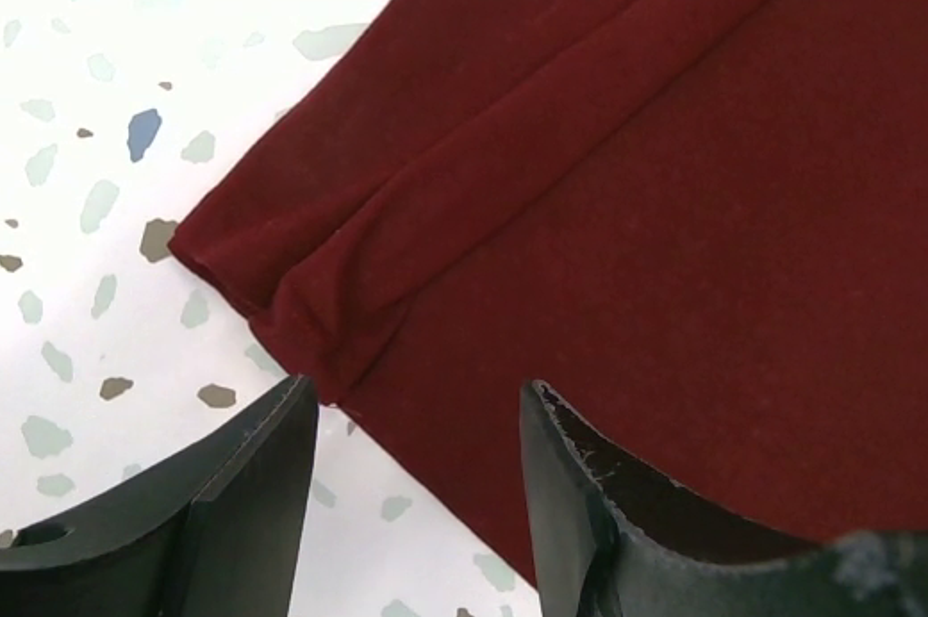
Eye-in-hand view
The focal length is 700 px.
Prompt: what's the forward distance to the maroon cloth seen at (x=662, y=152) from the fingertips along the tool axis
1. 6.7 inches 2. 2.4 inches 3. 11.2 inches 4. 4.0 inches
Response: 4

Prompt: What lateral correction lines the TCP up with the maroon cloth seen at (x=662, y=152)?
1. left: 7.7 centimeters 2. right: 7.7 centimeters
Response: 2

